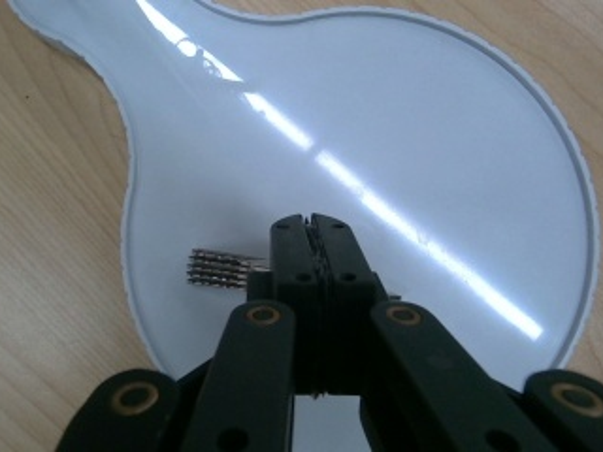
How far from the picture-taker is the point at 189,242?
0.148 metres

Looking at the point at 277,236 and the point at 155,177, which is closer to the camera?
the point at 277,236

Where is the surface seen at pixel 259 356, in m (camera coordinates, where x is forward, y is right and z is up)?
(0.062, -0.007, -0.020)

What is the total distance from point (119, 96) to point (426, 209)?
11.9cm

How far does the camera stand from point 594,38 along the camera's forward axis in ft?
0.527

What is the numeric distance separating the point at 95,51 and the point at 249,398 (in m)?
0.141

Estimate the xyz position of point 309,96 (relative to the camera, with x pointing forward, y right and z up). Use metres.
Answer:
(0.149, 0.003, 0.047)

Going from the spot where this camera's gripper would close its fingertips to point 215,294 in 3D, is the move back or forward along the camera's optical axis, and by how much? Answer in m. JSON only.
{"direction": "forward", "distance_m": 0.036}

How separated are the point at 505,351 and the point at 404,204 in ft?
0.211

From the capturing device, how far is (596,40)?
0.161 metres

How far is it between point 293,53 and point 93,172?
0.295 ft

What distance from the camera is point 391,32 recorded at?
0.148 m

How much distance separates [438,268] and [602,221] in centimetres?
6.8

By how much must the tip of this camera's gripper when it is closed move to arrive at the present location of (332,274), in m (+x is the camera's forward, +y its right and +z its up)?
(-0.026, 0.006, -0.002)

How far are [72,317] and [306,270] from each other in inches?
4.71

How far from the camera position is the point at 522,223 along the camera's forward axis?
0.151 m

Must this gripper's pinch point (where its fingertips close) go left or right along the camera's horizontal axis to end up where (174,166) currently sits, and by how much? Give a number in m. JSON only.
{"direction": "left", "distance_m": 0.047}

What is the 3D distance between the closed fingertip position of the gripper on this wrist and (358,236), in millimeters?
43

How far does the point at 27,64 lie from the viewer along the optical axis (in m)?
0.155

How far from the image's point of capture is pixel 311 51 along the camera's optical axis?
0.485 ft

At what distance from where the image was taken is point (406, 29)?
5.80 inches

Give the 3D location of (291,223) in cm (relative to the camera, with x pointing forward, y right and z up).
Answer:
(12.2, -0.3, 0.1)

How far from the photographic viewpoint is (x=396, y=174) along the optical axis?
0.151m

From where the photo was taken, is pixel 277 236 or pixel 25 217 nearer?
pixel 277 236
